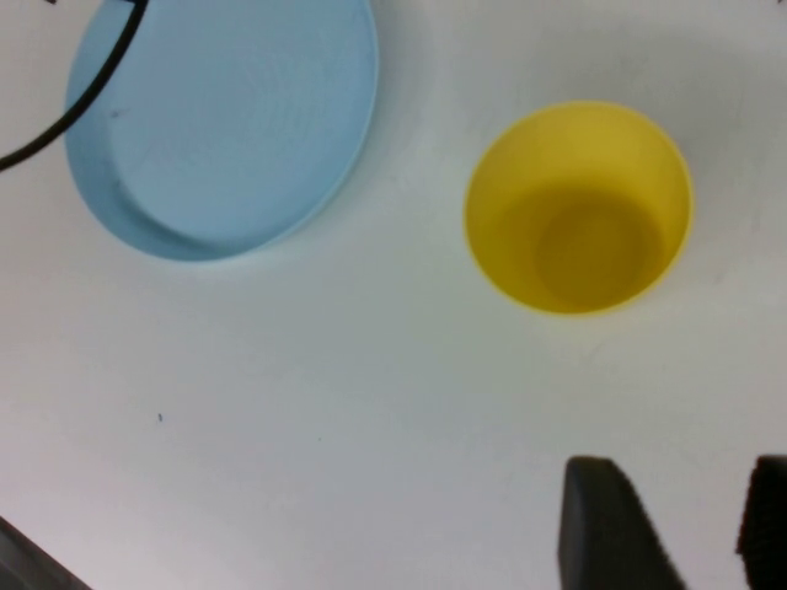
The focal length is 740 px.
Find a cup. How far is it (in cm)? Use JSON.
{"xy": [578, 202], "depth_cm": 34.8}
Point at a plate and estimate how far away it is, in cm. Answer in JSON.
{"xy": [220, 116], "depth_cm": 41.9}
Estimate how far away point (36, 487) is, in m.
0.424
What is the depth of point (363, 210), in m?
0.387
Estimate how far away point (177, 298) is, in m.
0.414
